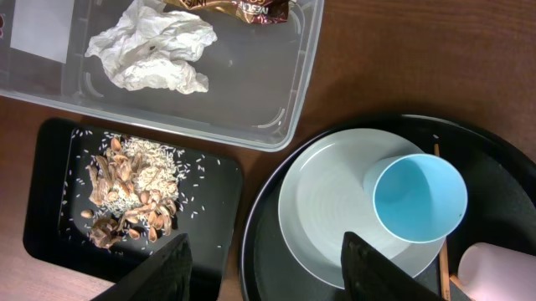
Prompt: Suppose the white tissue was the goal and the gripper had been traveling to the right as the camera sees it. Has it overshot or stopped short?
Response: Overshot

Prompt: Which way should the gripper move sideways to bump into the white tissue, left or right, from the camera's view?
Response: Left

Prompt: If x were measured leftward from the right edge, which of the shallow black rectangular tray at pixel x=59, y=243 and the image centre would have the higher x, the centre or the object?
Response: The object

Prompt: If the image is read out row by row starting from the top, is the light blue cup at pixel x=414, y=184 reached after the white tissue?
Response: Yes

